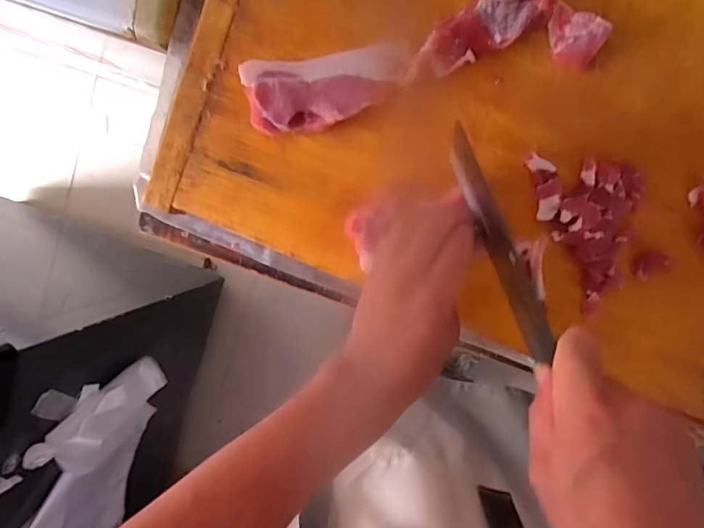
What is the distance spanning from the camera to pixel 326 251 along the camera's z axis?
433mm

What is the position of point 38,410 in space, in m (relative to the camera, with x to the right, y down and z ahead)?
(-0.464, 0.218, 0.707)

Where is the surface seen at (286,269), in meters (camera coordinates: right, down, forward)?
(-0.066, 0.005, 0.479)

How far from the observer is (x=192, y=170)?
1.469 ft

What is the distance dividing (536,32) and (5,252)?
5.425 ft

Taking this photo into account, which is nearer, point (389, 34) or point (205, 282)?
point (389, 34)

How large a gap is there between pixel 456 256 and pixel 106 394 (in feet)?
2.385

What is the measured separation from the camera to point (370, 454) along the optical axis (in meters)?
0.503

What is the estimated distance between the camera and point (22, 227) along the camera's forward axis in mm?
1441

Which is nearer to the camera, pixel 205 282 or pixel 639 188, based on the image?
pixel 639 188

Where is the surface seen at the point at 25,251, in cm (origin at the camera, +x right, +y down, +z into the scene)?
(-100.3, -3.9, 146.3)

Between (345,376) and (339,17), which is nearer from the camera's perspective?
(345,376)

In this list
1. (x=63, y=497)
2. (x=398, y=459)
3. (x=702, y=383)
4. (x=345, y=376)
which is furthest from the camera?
(x=63, y=497)

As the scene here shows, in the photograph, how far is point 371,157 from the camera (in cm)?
42.4

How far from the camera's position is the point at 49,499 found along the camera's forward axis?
79.4 centimetres

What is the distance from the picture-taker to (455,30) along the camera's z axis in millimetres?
380

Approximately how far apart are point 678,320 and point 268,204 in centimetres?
36.3

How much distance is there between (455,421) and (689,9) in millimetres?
472

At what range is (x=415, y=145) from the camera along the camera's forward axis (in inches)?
16.47

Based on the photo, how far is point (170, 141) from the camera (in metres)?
0.445

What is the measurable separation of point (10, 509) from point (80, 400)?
0.581 ft

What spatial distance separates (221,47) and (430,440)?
17.79 inches

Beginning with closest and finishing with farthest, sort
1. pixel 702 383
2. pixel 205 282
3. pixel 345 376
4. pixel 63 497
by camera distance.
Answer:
pixel 345 376 → pixel 702 383 → pixel 63 497 → pixel 205 282
